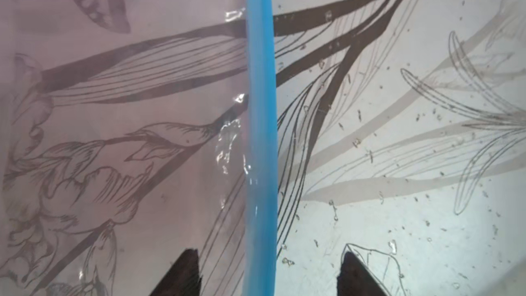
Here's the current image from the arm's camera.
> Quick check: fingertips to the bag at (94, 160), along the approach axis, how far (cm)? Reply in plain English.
About 5cm along the axis.
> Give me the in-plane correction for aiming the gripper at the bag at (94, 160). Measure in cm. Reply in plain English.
Roughly 9cm left and 1cm up.
